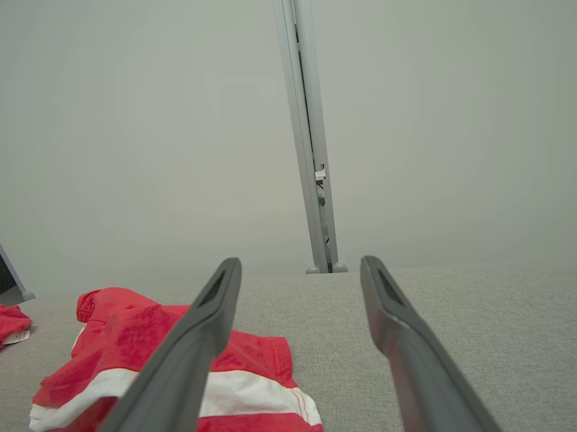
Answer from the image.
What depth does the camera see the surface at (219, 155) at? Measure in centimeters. 71.2 centimeters
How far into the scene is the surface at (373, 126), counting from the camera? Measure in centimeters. 64.4 centimeters
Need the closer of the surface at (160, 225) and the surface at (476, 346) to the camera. the surface at (476, 346)
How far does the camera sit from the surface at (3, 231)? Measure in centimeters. 87.9 centimeters
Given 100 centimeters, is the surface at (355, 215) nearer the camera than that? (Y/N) Y
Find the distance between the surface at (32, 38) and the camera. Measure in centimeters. 66.9 centimeters
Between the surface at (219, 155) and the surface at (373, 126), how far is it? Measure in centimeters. 36.1 centimeters
